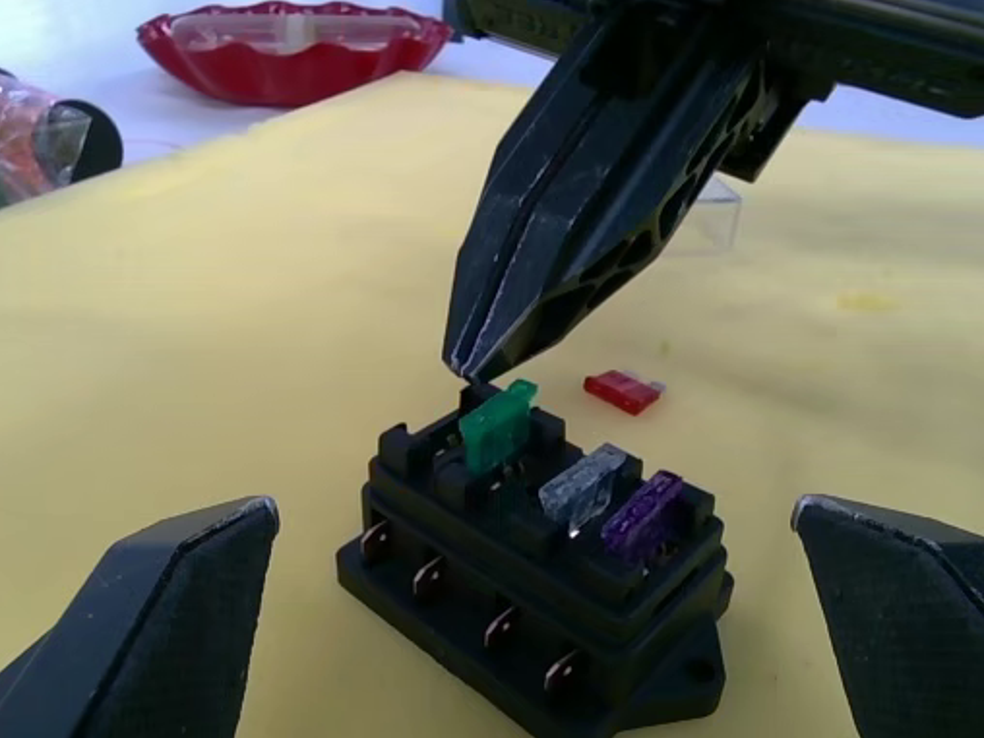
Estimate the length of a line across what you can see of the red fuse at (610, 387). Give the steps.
Actual size ≈ 2.1 cm
Edges: (585, 379), (653, 401)
Size in pixels = √((653 - 585)² + (401 - 379)²) = 71 px
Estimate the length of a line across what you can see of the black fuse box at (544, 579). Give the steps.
Actual size ≈ 7.7 cm
Edges: (363, 488), (724, 671)
Size in pixels = √((724 - 363)² + (671 - 488)²) = 405 px
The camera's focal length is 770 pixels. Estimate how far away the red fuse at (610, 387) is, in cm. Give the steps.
Distance = focal length · actual size / size in pixels = 770 · 2.1 / 71 = 22.8 cm
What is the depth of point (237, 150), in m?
0.423
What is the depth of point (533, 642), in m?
0.137
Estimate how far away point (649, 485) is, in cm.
13.4
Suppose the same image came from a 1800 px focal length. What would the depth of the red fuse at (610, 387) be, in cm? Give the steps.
Distance = focal length · actual size / size in pixels = 1800 · 2.1 / 71 = 53.2 cm
